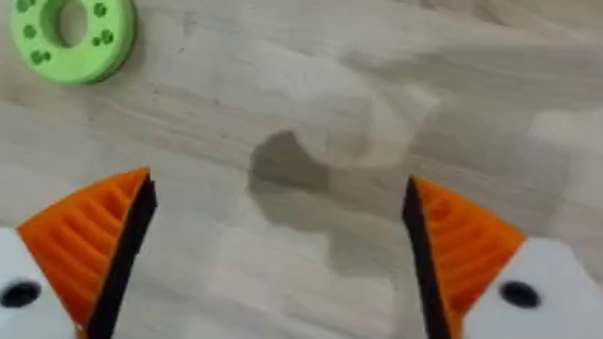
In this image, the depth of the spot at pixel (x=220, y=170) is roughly 369 mm.
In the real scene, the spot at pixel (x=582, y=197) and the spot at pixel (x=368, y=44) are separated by 165 mm, point to point.
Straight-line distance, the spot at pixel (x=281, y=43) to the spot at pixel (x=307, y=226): 128 mm.
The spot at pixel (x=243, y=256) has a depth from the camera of 375 mm.
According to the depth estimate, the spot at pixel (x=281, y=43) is 351 mm from the camera.
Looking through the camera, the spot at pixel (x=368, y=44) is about 344 mm away.
